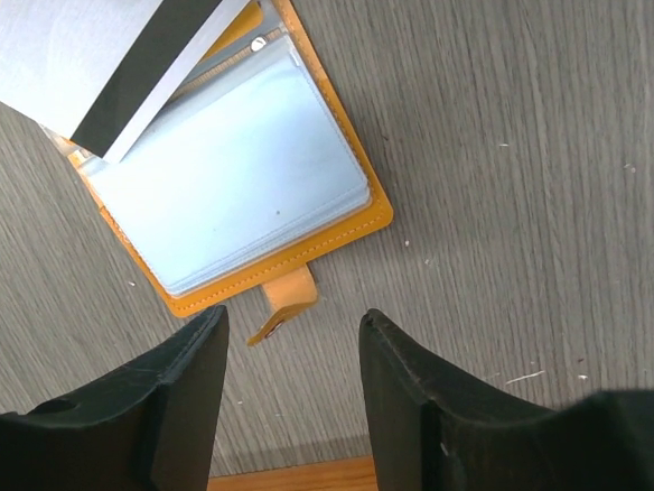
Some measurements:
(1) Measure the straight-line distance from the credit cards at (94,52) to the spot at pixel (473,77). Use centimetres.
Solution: 12.8 centimetres
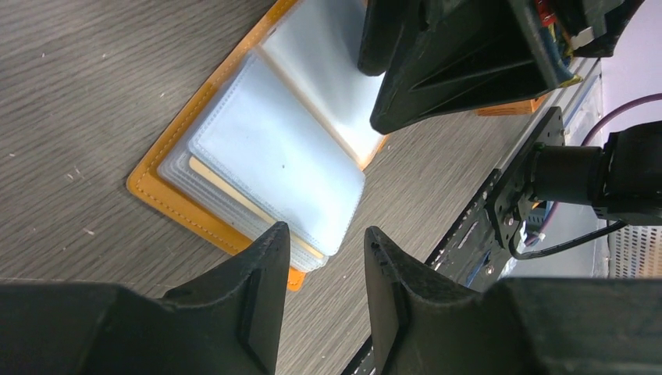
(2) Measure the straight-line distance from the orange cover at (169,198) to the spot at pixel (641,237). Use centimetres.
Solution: 85.4 centimetres
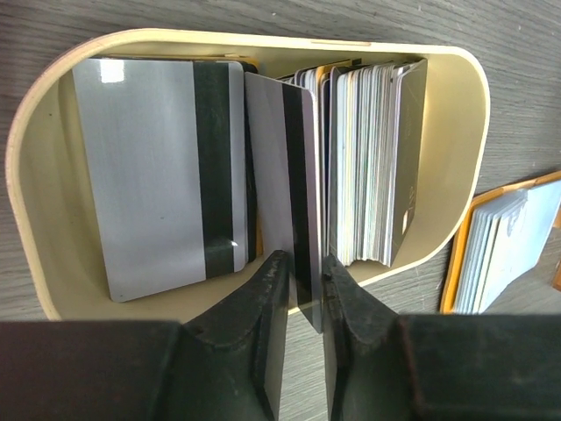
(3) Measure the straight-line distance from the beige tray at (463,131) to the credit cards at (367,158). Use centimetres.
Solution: 6.6 centimetres
